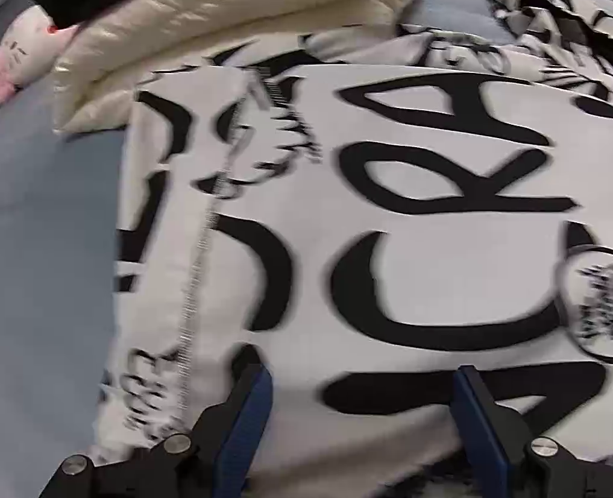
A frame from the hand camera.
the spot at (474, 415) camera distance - 0.083 metres
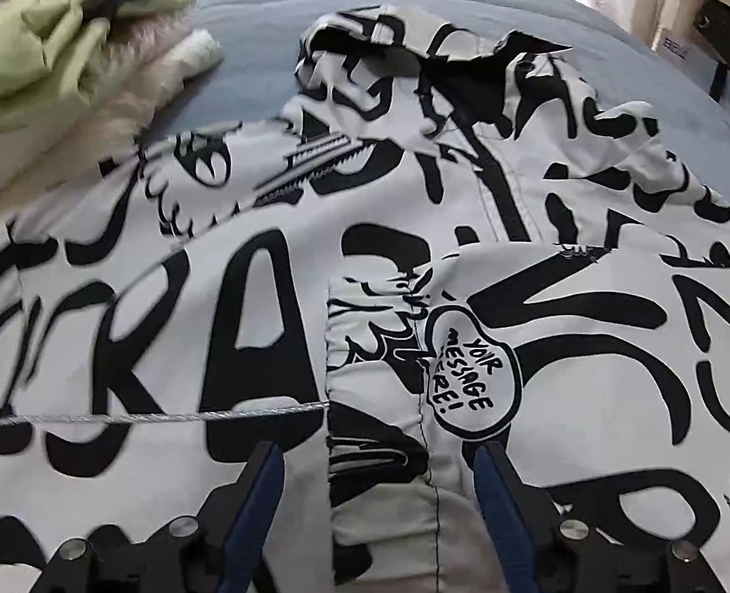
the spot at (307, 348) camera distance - 0.150 metres
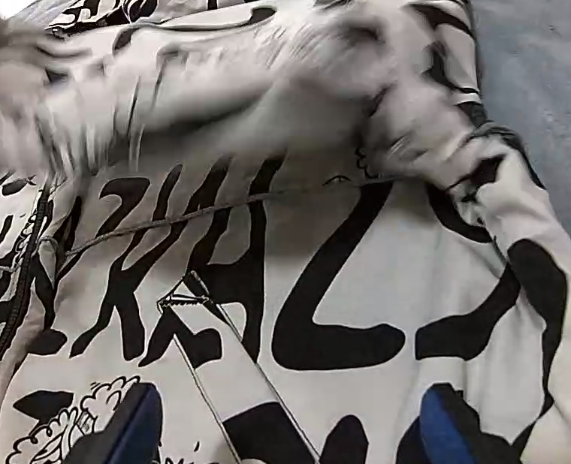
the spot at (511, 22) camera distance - 0.244 metres
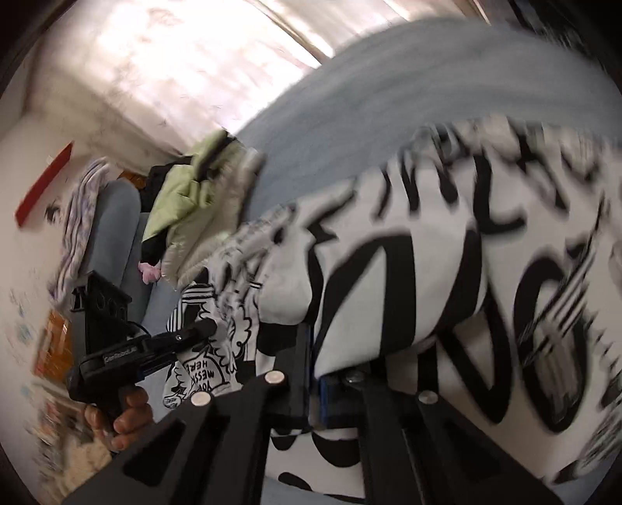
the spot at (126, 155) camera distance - 1.115 metres
